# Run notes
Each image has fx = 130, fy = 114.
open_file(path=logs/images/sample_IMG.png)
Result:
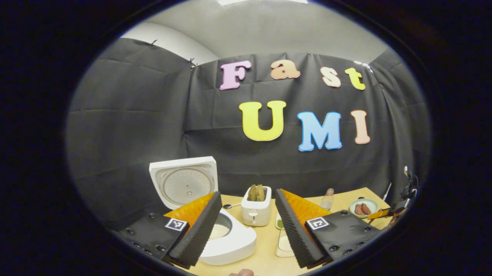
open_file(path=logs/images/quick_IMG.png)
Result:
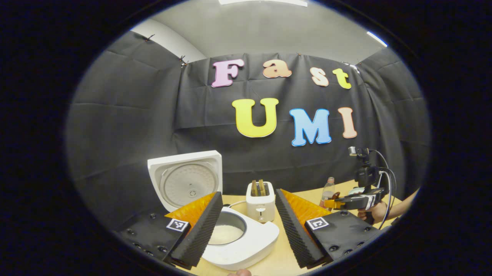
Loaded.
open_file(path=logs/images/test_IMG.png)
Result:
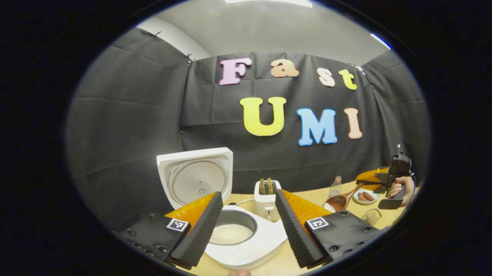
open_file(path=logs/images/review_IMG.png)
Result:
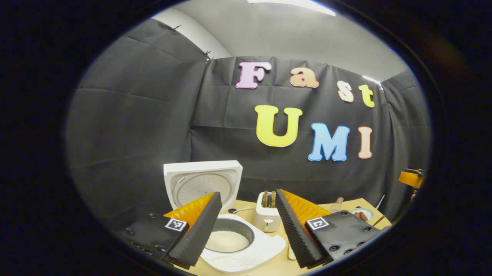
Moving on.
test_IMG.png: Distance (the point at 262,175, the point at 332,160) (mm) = 614
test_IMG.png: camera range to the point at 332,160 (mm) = 840
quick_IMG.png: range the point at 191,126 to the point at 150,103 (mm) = 419
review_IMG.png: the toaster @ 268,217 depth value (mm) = 439
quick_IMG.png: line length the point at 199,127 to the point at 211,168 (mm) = 618
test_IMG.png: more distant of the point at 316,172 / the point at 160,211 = point at 316,172
